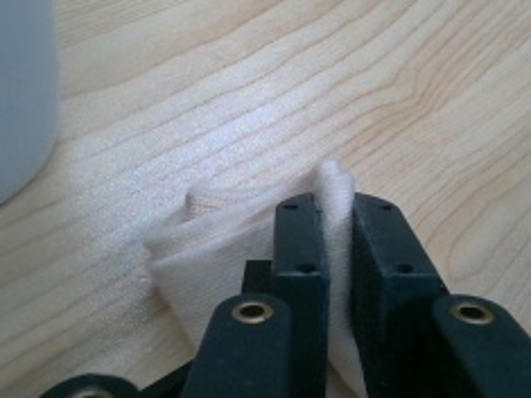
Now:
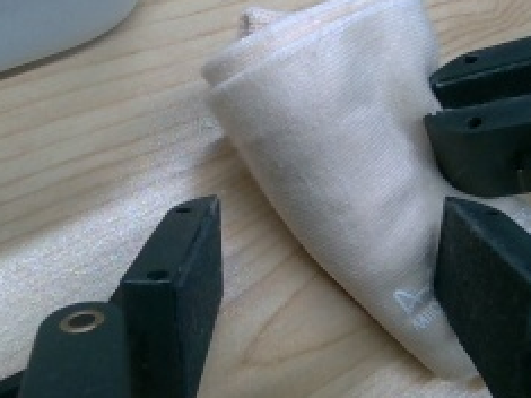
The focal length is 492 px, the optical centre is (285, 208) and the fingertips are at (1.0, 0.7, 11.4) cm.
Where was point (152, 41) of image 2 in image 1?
[75, 186]
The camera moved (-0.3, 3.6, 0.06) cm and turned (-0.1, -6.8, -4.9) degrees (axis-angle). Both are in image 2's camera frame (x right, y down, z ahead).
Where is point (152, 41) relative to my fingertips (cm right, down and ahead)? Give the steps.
Match in image 1: (75, 186)
Lens distortion: small
With the camera's turn undone = (75, 186) rotated by (0.1, 6.8, 4.9) degrees = (143, 171)
Disparity in y = 171 - 41 = 130 px
Pixels from centre = 171 - 208 = -37 px
Depth = (focal length * move down - pixels from centre * move ahead) / disparity = (492 * 3.6 - (-37) * 0.06) / 130 = (1771.2 - (-2.22)) / 130 = 1773.42 / 130 = 13.6 cm
Right of the camera = (x - centre x) * depth / focal length = (152 - 285) * 13.6 / 492 = -3.7 cm
Down from the camera = (y - centre y) * depth / focal length = (41 - 208) * 13.6 / 492 = -4.6 cm
From the fingertips = (right, down, depth) - fingertips = (-3.7, -4.6, 13.6) - (1.0, 0.7, 11.4) = (-4.7, -5.3, 2.2) cm
Between the fingers? no
